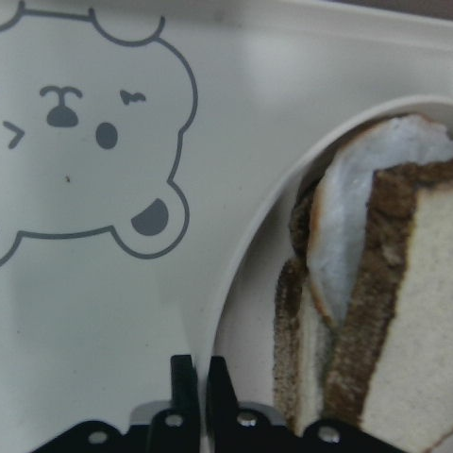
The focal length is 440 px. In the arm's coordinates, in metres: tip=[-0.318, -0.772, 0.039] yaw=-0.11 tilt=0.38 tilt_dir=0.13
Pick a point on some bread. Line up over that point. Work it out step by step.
Bread: pixel (416, 311)
Going straight down, the gripper lands at: (163, 357)
Offset right in the picture ≈ 0.069 m
Offset up in the picture ≈ 0.027 m
Picture right, in the arm's axes = (cos(yaw), sin(yaw)) = (cos(-0.11), sin(-0.11)) = (0.994, -0.110)
Picture up, in the arm's axes = (-sin(yaw), cos(yaw)) = (0.110, 0.994)
Move = offset right × picture right + offset up × picture up = 0.069 × (0.994, -0.110) + 0.027 × (0.110, 0.994) = (0.072, 0.019) m
New position = tip + move = (-0.318, -0.772) + (0.072, 0.019) = (-0.246, -0.753) m
Length of the move = √(0.072² + 0.019²) = 0.074 m
Lined up to begin with (within 0.02 m)? 0.074 ≥ 0.02, so no
